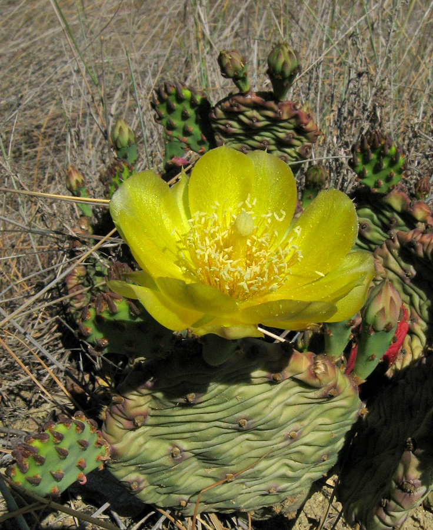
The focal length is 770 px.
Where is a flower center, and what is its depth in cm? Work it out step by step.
Pixel: (237, 251)
Endpoints: (179, 243), (299, 259)
Size in the image = √((299 - 179)² + (259 - 243)²) = 121 px
Physical size ≈ 3.7 cm
Depth = focal length × physical size / size in the image = 770 × 3.7 / 121 = 23.5 cm
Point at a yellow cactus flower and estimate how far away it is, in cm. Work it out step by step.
Pixel: (239, 249)
Endpoints: (115, 224), (373, 272)
Size in the image = √((373 - 115)² + (272 - 224)²) = 262 px
Physical size ≈ 7.8 cm
Depth = focal length × physical size / size in the image = 770 × 7.8 / 262 = 22.9 cm
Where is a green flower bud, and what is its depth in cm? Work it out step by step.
Pixel: (282, 69)
Endpoints: (280, 100), (284, 42)
Size in the image = √((284 - 280)² + (100 - 42)²) = 58 px
Physical size ≈ 2.1 cm
Depth = focal length × physical size / size in the image = 770 × 2.1 / 58 = 27.9 cm
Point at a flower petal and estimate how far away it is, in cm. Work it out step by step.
Pixel: (149, 222)
Endpoints: (133, 175), (166, 274)
Size in the image = √((166 - 133)² + (274 - 175)²) = 104 px
Physical size ≈ 3.0 cm
Depth = focal length × physical size / size in the image = 770 × 3.0 / 104 = 22.2 cm
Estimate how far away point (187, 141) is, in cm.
32.1
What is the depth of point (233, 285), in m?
0.227
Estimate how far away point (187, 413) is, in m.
0.233
